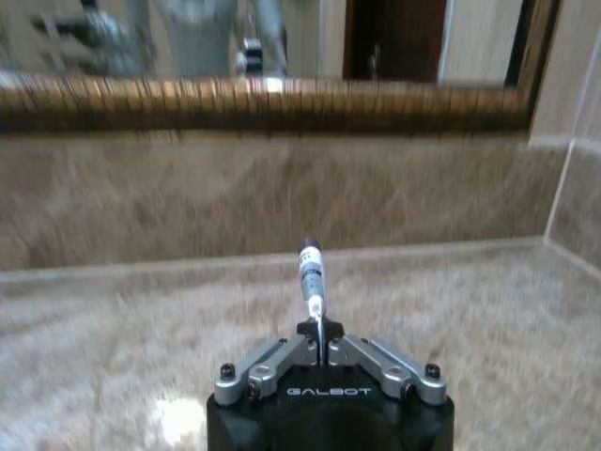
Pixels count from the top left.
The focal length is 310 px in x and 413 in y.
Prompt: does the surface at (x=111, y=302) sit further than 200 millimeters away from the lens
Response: yes

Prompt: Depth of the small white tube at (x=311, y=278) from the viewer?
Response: roughly 242 millimeters

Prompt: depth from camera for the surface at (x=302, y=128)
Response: roughly 389 millimeters

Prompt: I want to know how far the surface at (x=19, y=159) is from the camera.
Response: roughly 348 millimeters

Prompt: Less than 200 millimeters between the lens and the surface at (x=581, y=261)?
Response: no

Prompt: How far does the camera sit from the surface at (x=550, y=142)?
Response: roughly 445 millimeters

